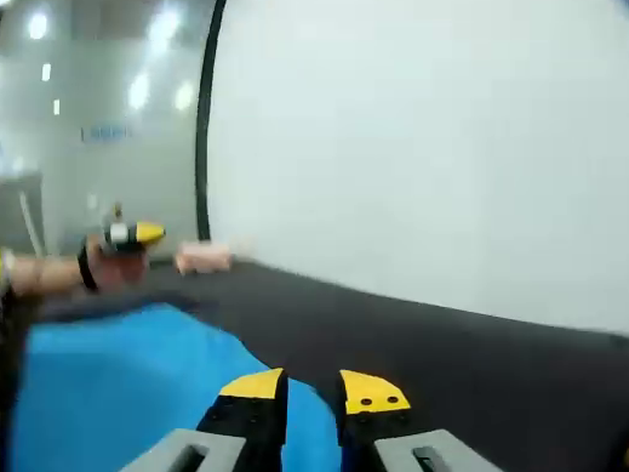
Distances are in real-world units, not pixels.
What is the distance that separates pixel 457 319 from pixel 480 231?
0.473 ft

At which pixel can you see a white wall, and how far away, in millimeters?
(450, 120), 352 millimeters

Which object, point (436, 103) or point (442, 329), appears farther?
point (436, 103)

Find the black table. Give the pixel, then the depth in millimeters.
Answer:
(474, 351), 246 millimeters

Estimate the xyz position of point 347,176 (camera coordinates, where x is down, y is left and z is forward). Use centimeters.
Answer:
(-12.5, -6.8, 52.5)

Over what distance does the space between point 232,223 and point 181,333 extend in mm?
633

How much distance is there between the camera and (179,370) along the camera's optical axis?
0.233m

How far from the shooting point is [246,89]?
2.527 feet

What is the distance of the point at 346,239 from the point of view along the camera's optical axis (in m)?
0.549

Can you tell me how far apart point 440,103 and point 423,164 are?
11.6 centimetres

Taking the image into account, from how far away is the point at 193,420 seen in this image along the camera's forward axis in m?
0.160

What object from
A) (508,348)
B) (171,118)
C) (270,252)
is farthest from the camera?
(171,118)

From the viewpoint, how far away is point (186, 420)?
0.158 m

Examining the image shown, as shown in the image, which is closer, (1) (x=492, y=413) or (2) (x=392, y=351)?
(1) (x=492, y=413)

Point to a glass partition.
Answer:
[86, 96]

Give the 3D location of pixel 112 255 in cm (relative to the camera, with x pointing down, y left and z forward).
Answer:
(2.8, 36.2, 35.2)

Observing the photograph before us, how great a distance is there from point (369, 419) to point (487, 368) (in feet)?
0.782

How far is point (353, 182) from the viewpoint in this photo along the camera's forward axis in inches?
20.28

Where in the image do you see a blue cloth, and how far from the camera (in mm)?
[123, 399], 162 mm

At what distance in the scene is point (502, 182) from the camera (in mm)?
307

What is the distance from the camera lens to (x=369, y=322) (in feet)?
1.216
